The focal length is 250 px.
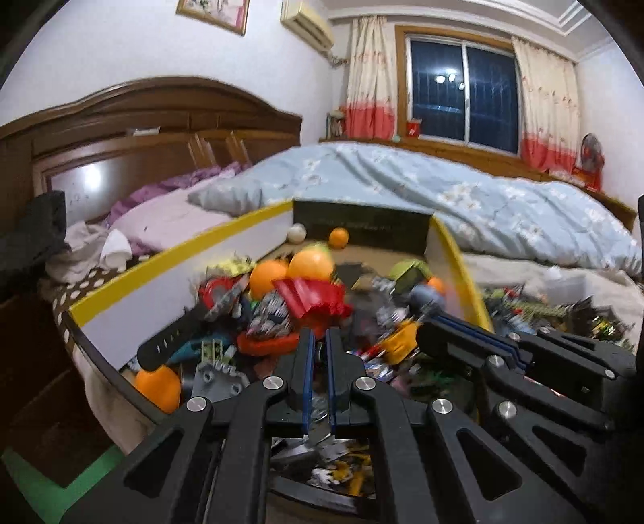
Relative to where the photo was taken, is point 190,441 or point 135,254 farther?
point 135,254

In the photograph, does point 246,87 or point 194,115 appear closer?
point 194,115

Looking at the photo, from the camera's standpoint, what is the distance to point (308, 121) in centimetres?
202.6

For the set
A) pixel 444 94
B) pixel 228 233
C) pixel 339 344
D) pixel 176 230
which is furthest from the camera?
pixel 444 94

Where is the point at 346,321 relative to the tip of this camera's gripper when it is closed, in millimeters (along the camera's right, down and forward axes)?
(17, 0, 38)

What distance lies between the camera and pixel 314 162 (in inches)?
33.84

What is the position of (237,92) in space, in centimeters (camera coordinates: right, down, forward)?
(-48.1, -101.9, 108.0)

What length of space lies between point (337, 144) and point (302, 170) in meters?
0.232

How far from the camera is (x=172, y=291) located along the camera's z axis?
262 millimetres

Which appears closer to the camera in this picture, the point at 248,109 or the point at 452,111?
the point at 248,109

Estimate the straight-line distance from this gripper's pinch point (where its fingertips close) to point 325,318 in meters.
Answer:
0.026

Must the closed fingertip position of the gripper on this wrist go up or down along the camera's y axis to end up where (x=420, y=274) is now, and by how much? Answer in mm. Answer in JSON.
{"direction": "up", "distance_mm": 31}

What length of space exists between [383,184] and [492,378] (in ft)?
2.401

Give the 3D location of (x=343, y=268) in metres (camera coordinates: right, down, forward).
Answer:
(0.032, -0.004, 0.378)

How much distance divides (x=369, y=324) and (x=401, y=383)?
0.155 feet

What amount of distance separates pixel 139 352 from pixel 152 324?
0.524 ft

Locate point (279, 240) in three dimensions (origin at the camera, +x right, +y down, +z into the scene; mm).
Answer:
(-89, -65, 515)

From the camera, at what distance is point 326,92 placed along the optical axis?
220.3 centimetres

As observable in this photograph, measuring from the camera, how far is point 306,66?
5.659 feet

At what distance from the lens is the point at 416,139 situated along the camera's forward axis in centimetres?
222.8

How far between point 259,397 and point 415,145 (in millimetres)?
2611

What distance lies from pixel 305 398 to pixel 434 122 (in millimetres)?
3028

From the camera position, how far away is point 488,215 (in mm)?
544

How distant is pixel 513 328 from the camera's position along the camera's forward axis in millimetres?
221

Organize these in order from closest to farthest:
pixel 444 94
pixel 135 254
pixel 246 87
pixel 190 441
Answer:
pixel 190 441
pixel 135 254
pixel 246 87
pixel 444 94

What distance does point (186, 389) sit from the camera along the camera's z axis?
139mm

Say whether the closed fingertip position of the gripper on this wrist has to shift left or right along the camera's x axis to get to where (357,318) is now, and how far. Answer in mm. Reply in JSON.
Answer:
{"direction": "right", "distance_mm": 25}
